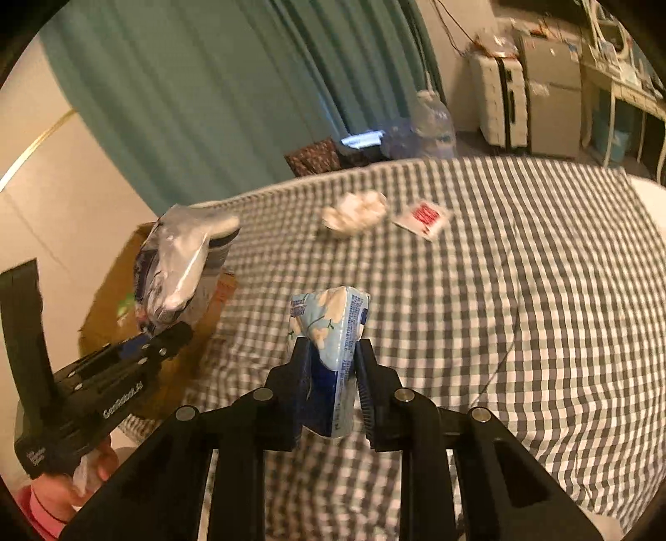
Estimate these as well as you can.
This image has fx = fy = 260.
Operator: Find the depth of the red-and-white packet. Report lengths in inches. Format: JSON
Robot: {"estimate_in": 11.4}
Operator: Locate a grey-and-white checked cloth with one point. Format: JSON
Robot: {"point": [520, 312]}
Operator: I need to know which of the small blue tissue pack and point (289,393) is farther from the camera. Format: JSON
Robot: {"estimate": "small blue tissue pack"}
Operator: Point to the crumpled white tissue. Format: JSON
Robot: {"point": [354, 212]}
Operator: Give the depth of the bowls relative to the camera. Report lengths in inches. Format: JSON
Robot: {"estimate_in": null}
